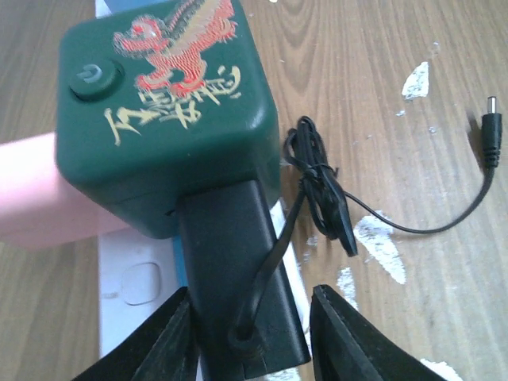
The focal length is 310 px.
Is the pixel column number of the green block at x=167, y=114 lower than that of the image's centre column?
yes
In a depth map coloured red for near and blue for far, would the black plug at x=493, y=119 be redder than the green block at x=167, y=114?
no
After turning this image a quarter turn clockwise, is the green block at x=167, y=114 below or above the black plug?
above
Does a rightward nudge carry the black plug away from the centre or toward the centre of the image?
away from the centre
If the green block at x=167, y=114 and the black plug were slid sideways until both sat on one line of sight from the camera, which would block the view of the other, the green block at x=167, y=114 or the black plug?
the green block
